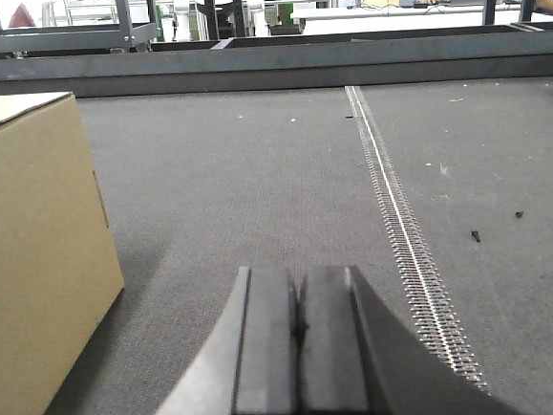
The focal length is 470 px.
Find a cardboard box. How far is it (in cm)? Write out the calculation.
Position in the image: (54, 273)
Endpoints: (55, 94), (55, 393)
Span in the image = 393 - 94 = 299 px
True span ≈ 17.2 cm
Distance from the camera = focal length × true span / span in the image = 470 × 17.2 / 299 = 27.0 cm
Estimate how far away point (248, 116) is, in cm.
76.8
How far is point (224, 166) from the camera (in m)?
0.577
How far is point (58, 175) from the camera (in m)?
0.281
